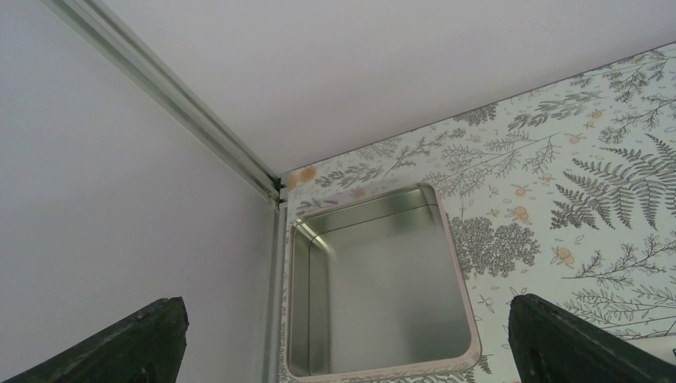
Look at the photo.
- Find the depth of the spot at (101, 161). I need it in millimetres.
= 331
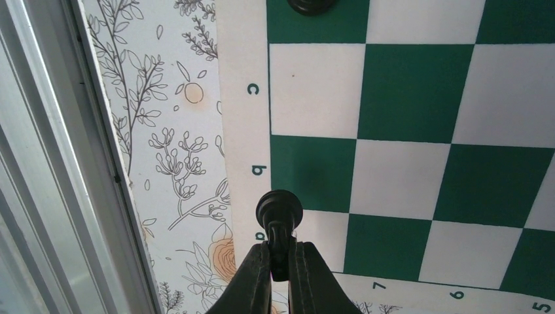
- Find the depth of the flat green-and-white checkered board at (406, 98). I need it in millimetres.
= 108
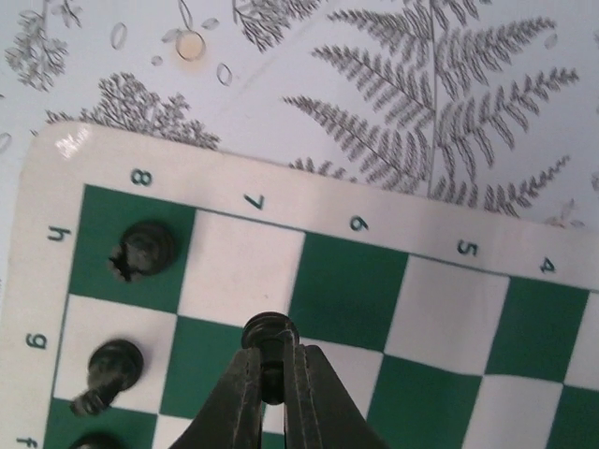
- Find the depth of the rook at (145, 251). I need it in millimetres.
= 108
